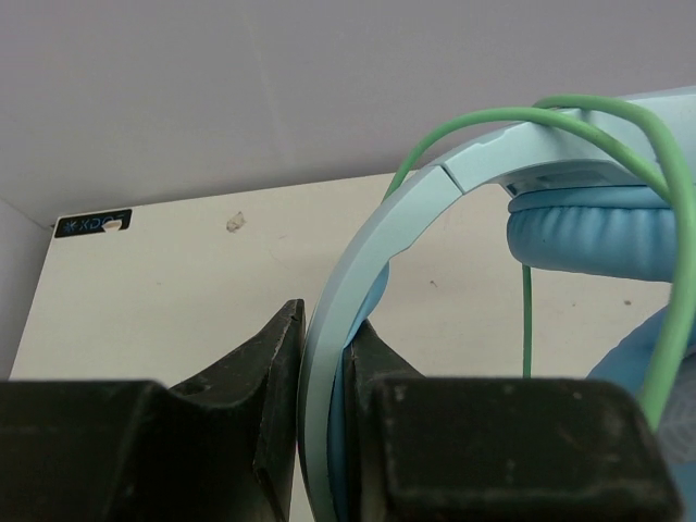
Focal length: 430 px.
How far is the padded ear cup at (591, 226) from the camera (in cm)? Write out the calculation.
Physical size ≈ 2.3 cm
Opposite edges: (588, 273), (595, 187)
Apparent size = sqrt((595 - 588)^2 + (273 - 187)^2) = 86 px
Distance = focal length * physical size / apparent size = 430 * 2.3 / 86 = 11.5 cm
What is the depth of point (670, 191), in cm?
9.3
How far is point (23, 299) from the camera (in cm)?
56.6
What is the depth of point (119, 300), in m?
0.531
